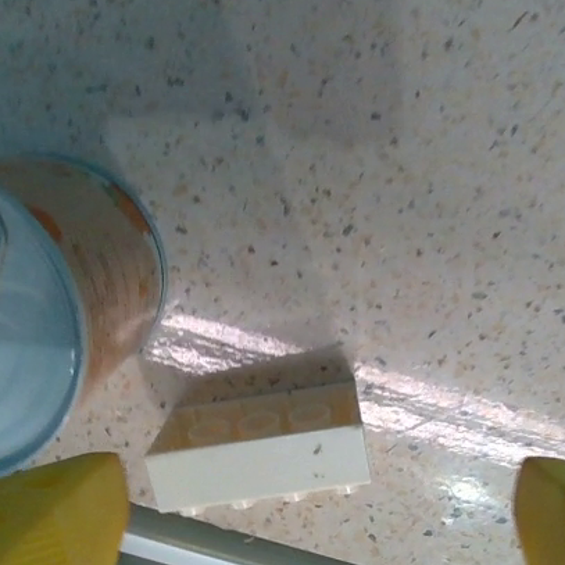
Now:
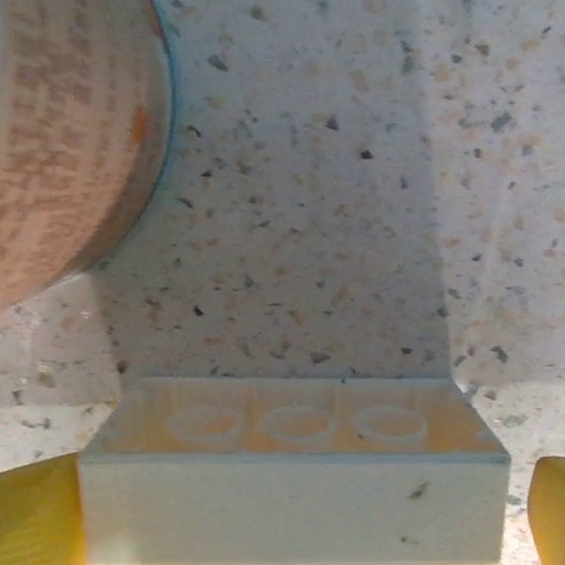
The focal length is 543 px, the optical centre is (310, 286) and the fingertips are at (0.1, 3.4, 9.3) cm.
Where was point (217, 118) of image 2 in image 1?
[187, 259]
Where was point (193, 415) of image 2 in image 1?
[203, 426]
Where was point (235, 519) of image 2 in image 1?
[227, 477]
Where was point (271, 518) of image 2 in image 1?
[245, 474]
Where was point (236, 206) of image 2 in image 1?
[208, 305]
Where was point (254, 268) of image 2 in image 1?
[225, 338]
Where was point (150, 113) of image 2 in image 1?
[148, 276]
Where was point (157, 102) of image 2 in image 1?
[150, 268]
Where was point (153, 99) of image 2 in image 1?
[148, 268]
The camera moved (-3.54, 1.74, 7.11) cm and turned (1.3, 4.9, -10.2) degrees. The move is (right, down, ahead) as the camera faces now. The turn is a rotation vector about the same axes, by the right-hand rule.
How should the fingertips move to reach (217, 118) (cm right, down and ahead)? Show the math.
Match in image 1: (187, 259)
Lens distortion: small
Without the rotation = (187, 259) rotated by (-1.3, -4.9, 10.2) degrees = (143, 245)
Parallax in y = 245 - 118 = 127 px
Pixels from centre = 245 - 286 = -41 px
Depth = (focal length * move down - pixels from centre * move ahead) / parallax = (543 * 1.74 - (-41) * 7.11) / 127 = (944.82 - (-291.51)) / 127 = 1236.33 / 127 = 9.7 cm
Right of the camera = (x - centre x) * depth / focal length = (217 - 310) * 9.7 / 543 = -1.7 cm
Down from the camera = (y - centre y) * depth / focal length = (118 - 286) * 9.7 / 543 = -3.0 cm
Offset = (right, down, depth) - fingertips = (-1.7, -3.0, 9.7) - (0.1, 3.4, 9.3) = (-1.8, -6.4, 0.4) cm
Between the fingers? no
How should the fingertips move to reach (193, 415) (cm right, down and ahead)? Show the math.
Match in image 1: (203, 426)
Lens distortion: small
Without the rotation = (203, 426) rotated by (-1.3, -4.9, 10.2) degrees = (128, 417)
Parallax in x = 128 - 193 = -65 px
Pixels from centre = 128 - 310 = -182 px
Depth = (focal length * move right - pixels from centre * move ahead) / parallax = (543 * (-3.54) - (-182) * 7.11) / (-65) = (-1922.22 - (-1294.02)) / (-65) = -628.2 / (-65) = 9.7 cm
Right of the camera = (x - centre x) * depth / focal length = (193 - 310) * 9.7 / 543 = -2.1 cm
Down from the camera = (y - centre y) * depth / focal length = (415 - 286) * 9.7 / 543 = 2.3 cm
Offset = (right, down, depth) - fingertips = (-2.1, 2.3, 9.7) - (0.1, 3.4, 9.3) = (-2.2, -1.1, 0.4) cm
Between the fingers? maybe
